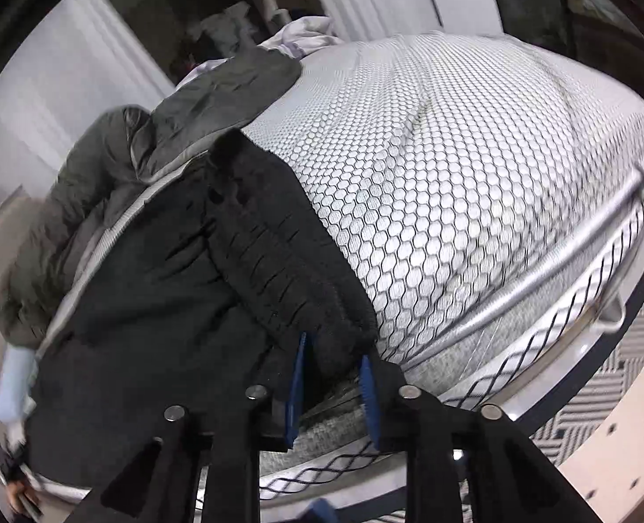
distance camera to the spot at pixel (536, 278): 0.10 m
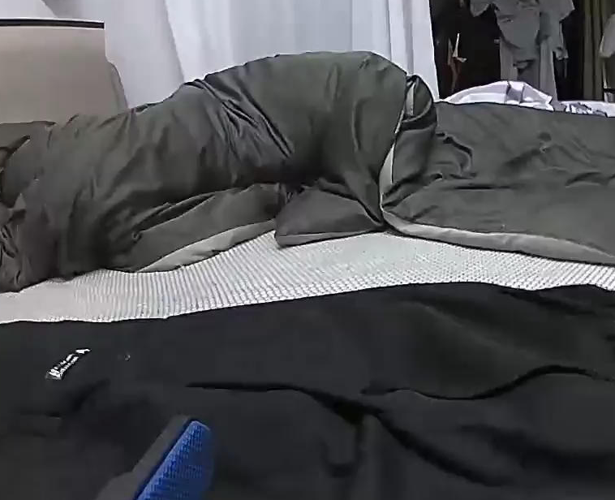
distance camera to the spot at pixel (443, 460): 0.24 m
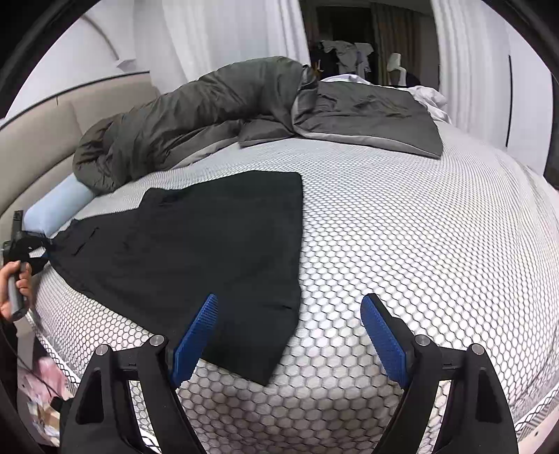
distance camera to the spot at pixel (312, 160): 0.45 m
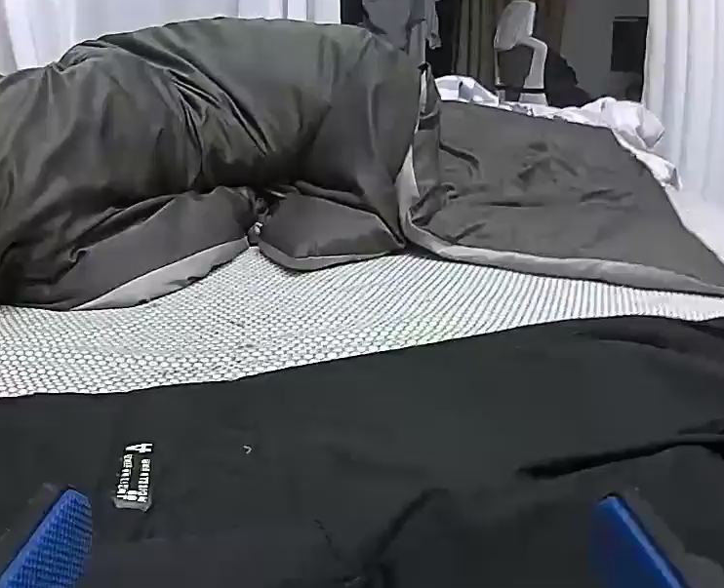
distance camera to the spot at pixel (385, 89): 1.03 m
